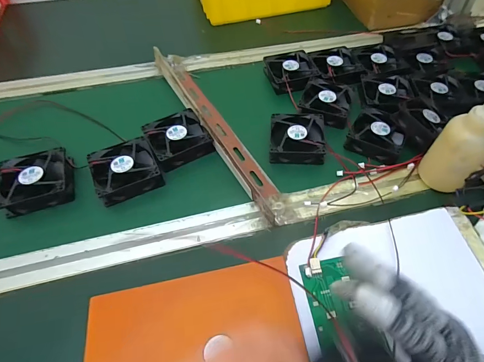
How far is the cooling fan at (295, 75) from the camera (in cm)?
56.0
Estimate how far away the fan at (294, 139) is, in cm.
46.7
